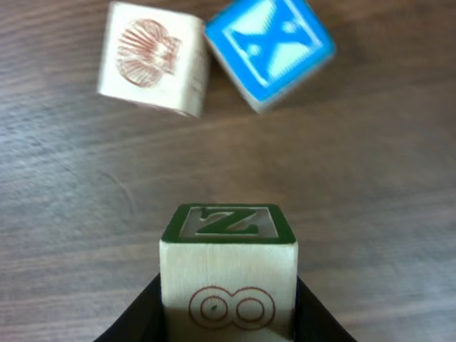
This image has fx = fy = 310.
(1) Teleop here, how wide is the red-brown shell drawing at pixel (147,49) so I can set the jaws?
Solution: ~1.9 centimeters
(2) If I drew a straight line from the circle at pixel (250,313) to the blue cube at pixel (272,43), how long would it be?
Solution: ~7.7 centimeters
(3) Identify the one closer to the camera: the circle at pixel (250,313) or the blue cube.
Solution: The circle
